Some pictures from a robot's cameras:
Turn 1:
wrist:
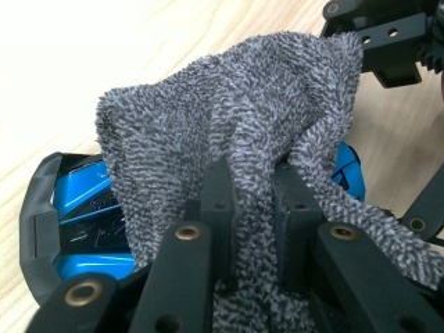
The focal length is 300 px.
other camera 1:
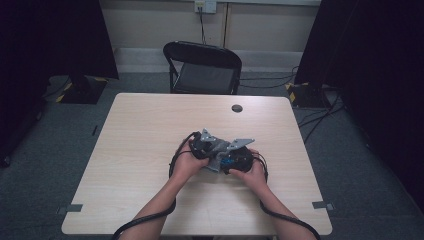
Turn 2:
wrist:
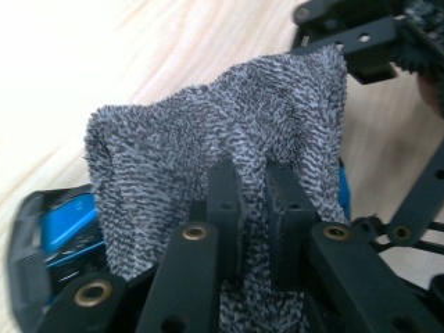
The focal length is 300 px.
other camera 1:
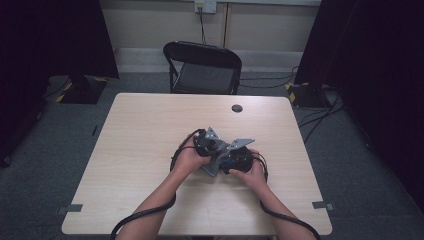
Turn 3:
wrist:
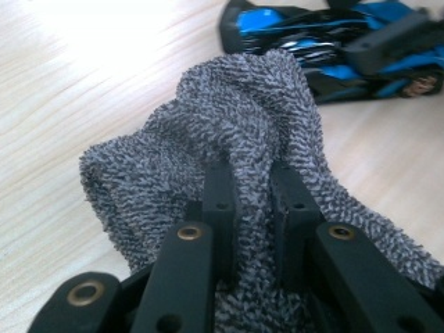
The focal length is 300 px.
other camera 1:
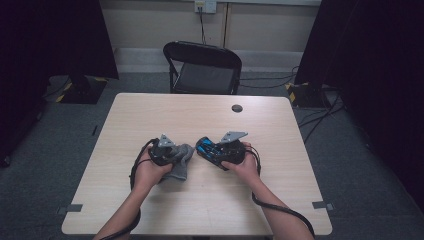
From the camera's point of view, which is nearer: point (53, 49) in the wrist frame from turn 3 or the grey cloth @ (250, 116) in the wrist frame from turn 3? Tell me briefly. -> the grey cloth @ (250, 116) in the wrist frame from turn 3
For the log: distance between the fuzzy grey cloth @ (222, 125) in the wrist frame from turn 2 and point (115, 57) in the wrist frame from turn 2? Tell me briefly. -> Around 14 cm, point to point.
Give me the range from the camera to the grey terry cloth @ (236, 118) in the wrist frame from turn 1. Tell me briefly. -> It's about 9 cm away.
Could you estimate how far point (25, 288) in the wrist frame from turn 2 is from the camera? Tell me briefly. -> About 11 cm.
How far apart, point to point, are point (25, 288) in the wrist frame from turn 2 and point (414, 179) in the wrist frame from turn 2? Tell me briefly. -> About 19 cm apart.
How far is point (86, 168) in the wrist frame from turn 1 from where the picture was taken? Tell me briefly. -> I'd say 13 cm.
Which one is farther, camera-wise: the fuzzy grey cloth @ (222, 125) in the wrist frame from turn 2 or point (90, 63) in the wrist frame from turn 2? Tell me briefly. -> Point (90, 63) in the wrist frame from turn 2, it's more distant.
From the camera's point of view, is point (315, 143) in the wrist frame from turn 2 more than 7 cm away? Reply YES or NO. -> YES
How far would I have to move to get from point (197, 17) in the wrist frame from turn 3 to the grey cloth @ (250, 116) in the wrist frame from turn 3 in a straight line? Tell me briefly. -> I'd say 17 cm.
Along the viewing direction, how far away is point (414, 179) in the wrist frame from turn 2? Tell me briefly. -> 16 cm, roughly.
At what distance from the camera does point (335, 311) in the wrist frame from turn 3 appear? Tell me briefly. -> Looks like 6 cm.
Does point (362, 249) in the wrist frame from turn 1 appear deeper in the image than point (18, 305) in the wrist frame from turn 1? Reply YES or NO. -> NO
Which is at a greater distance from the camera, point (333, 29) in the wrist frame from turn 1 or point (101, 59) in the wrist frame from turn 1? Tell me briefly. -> That would be point (101, 59) in the wrist frame from turn 1.
